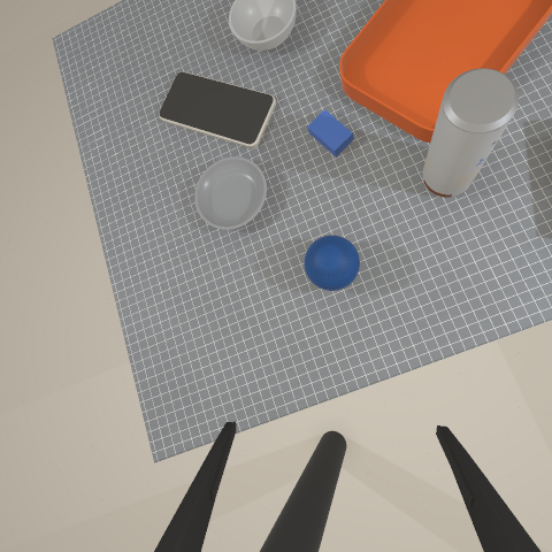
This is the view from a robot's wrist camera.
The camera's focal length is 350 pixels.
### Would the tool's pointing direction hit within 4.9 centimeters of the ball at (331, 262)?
yes

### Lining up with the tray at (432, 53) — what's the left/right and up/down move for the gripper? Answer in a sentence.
Shift it 12.6 centimeters to the right and 24.1 centimeters up.

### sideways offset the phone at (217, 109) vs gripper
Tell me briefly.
Around 13.5 centimeters to the left.

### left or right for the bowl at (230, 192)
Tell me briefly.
Left.

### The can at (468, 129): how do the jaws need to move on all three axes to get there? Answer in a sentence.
Shift 10.3 centimeters to the right, 13.9 centimeters up and 15.2 centimeters forward.

